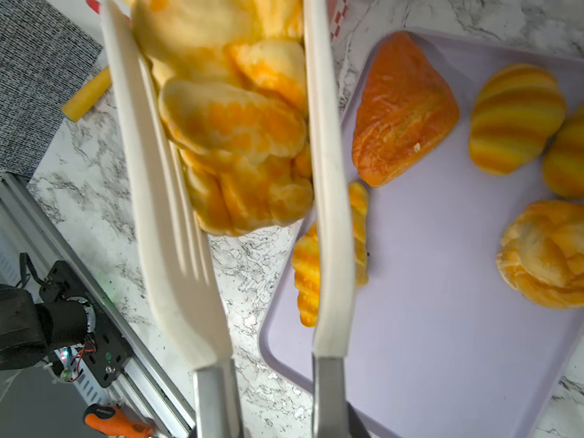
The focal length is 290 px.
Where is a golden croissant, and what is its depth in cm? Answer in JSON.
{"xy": [566, 260], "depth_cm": 23.1}
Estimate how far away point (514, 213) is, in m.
0.278
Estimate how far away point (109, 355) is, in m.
0.425
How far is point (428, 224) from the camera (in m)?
0.302
